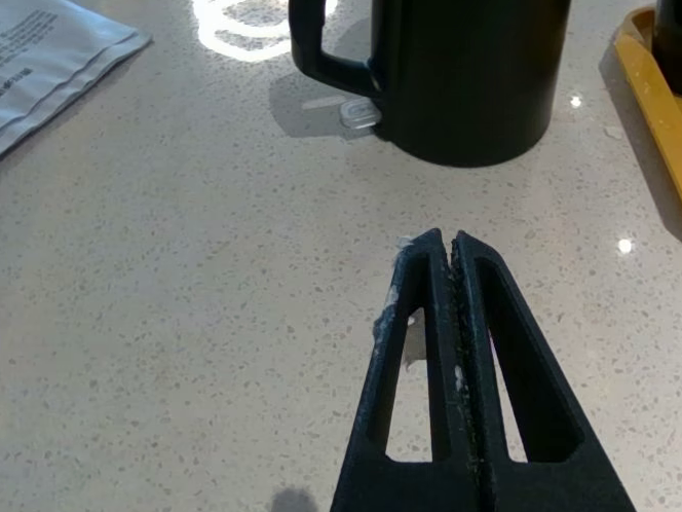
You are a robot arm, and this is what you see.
Is it the case that the kettle @ (468, 21) lies farther from the camera than pixel (377, 215)? Return a boolean.

false

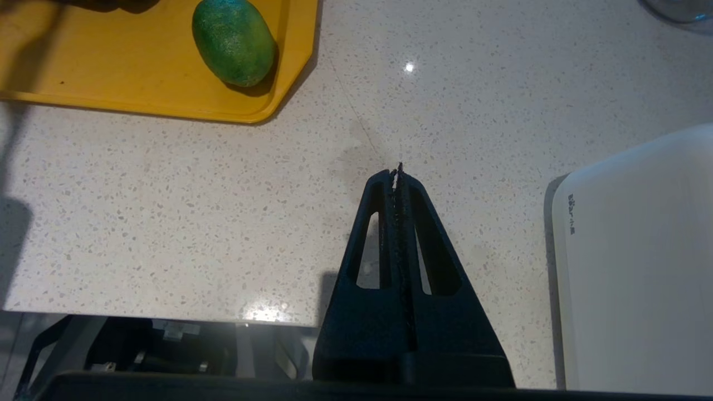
Is it the case that pixel (351, 49) lies farther from the camera than pixel (619, 250)? Return a boolean.

true

